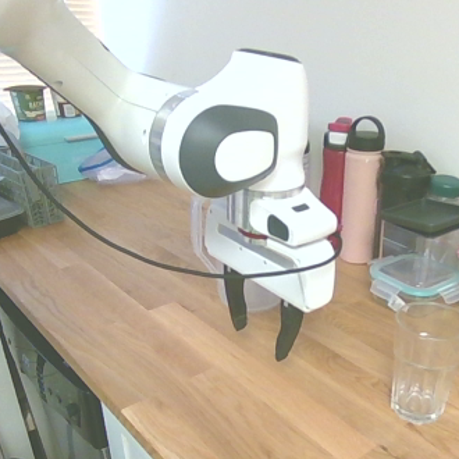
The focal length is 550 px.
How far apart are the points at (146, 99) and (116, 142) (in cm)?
5.5
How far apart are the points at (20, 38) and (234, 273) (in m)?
0.371
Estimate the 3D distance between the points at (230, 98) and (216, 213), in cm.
19.7
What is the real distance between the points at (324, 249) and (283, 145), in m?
0.114
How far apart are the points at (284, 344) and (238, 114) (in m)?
0.283
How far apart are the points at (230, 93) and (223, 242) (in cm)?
22.0
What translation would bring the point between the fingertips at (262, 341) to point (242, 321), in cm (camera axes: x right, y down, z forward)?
-2.7, -2.5, 2.0
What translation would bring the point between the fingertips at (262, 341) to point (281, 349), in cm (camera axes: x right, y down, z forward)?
2.5, 0.7, -4.8
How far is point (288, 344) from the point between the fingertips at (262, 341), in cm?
5.7
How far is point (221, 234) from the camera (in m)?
0.669
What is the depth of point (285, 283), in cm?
60.0
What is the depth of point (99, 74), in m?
0.495
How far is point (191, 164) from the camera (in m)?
0.470
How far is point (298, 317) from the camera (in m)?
0.643
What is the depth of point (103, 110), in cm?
51.7
